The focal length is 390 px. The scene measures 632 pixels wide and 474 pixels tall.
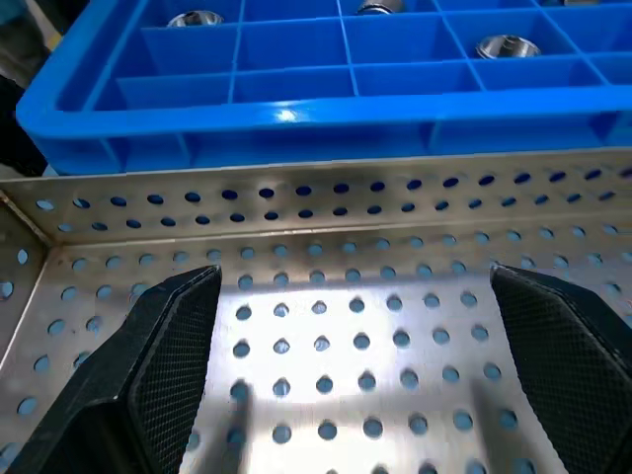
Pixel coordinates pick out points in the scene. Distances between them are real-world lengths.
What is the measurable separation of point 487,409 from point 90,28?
0.770ft

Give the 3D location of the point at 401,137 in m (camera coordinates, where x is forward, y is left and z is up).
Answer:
(0.146, -0.034, 0.037)

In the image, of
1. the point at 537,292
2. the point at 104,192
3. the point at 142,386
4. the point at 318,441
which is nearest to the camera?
the point at 142,386

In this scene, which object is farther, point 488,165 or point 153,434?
point 488,165

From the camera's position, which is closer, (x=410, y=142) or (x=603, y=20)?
(x=410, y=142)

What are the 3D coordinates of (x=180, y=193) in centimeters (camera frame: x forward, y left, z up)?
(15.3, 5.1, 1.8)

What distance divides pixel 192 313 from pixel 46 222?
120 mm

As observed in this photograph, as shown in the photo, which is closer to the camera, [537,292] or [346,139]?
[537,292]

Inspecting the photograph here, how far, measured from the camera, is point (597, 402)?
0.063 metres

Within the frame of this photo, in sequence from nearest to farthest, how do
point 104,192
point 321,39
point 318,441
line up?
point 318,441 → point 104,192 → point 321,39

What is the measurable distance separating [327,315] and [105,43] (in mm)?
167

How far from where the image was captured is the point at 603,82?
0.581ft

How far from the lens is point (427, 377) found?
0.452 ft

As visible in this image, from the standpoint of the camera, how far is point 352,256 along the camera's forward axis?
17.0cm

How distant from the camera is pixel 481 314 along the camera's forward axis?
0.152 metres

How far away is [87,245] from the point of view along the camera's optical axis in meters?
0.174

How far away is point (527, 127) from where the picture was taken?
148 mm

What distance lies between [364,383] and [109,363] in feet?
0.317

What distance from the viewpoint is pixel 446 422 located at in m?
0.129

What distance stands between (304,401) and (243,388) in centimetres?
2.2

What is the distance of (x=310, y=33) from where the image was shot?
0.214 m

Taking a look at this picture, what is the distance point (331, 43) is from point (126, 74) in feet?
0.361

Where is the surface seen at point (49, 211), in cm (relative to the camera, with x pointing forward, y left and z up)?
(15.7, 10.6, 1.1)
